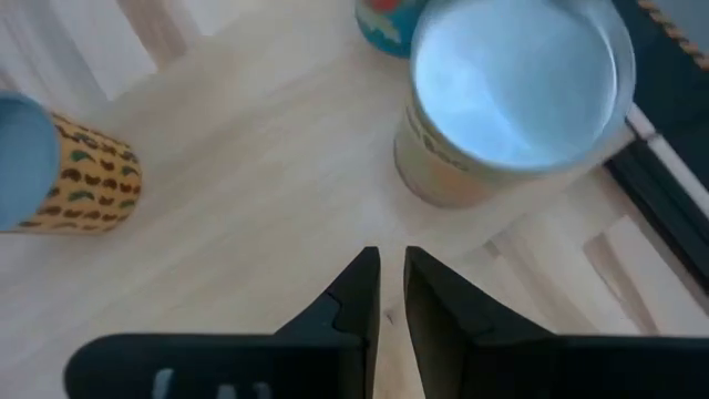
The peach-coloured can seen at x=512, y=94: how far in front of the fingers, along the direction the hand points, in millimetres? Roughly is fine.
Around 20 millimetres.

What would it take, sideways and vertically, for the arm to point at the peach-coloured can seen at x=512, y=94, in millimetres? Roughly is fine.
37 millimetres right / 48 millimetres up.

